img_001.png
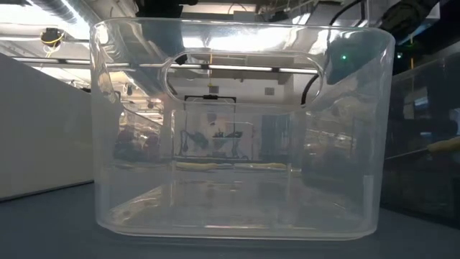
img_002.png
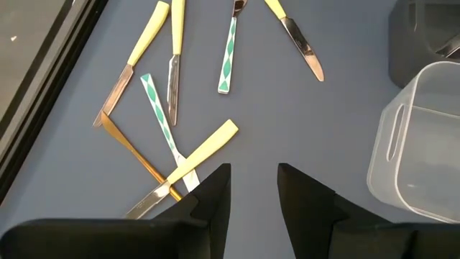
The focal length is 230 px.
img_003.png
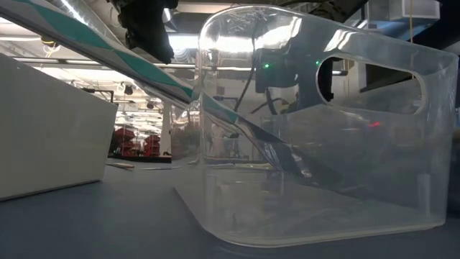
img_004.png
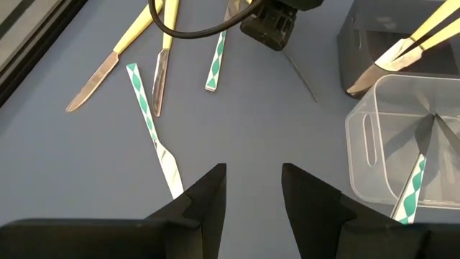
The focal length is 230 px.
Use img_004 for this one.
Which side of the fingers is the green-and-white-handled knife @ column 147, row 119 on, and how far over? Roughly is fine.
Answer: Left 0.12 metres.
